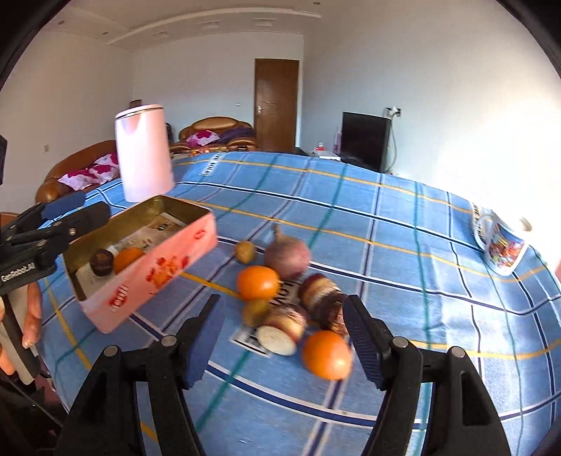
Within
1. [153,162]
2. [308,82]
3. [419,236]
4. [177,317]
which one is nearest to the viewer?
[177,317]

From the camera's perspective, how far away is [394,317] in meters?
0.19

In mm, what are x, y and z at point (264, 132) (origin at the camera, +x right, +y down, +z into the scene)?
(-384, -2241, 4025)

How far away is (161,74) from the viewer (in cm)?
274.8

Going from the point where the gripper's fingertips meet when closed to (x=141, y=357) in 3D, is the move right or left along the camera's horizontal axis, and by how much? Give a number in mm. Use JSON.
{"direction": "left", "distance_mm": 56}

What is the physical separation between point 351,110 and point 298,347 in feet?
8.25

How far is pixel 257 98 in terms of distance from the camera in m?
3.57

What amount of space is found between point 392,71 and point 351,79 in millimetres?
791

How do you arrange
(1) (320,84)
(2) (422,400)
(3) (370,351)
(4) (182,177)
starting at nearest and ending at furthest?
(3) (370,351)
(2) (422,400)
(4) (182,177)
(1) (320,84)

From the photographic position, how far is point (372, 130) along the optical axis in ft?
4.68

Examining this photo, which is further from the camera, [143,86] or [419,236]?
[143,86]

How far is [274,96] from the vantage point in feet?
11.88

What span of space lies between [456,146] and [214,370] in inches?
56.43

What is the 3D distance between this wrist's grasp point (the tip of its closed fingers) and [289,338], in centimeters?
3.8

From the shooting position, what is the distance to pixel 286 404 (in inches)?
4.84

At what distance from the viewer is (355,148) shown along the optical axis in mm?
1767

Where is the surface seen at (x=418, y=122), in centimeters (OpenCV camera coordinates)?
(94.0, -82.9, 111.0)

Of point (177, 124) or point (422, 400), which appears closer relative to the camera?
point (422, 400)

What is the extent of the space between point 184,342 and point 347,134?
219.0cm

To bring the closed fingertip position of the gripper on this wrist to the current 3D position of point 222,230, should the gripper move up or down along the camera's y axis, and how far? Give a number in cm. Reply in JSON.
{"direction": "up", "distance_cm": 5.3}

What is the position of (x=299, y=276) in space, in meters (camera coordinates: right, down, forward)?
(0.017, 0.037, 0.224)

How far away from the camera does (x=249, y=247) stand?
245 mm

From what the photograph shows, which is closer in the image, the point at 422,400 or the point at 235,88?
the point at 422,400

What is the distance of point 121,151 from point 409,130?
1.67 metres

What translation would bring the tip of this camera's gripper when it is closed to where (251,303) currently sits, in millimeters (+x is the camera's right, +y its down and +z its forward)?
(-29, 17, 52)

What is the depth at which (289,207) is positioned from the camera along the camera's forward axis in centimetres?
37.8

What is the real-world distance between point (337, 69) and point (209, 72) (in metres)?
2.54
